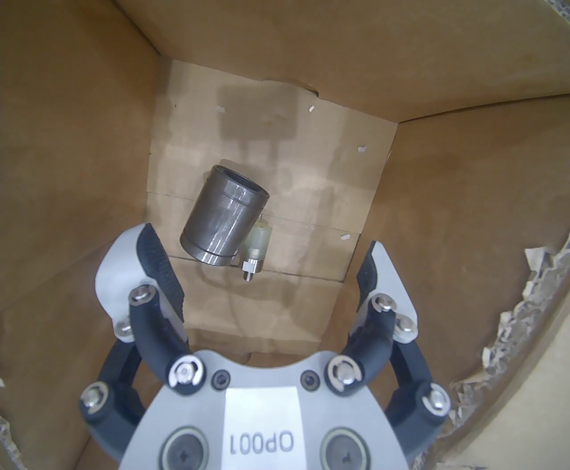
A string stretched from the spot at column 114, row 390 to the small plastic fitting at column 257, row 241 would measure 15 centimeters.
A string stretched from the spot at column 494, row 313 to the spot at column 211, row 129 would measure 23 centimeters.
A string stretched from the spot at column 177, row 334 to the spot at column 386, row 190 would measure 21 centimeters.
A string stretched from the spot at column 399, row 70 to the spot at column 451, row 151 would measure 7 centimeters.
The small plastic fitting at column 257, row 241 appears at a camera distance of 21 centimeters.
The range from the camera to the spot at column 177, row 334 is 8 centimeters.
